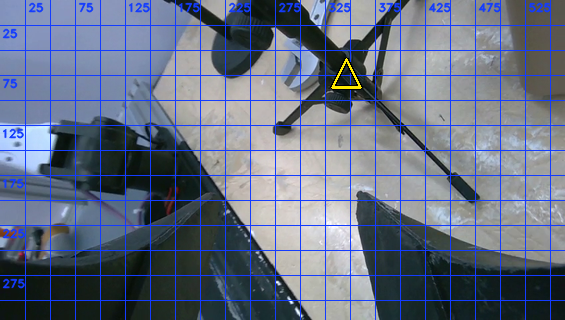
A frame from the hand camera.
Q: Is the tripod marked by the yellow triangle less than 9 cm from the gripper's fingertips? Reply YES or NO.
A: NO
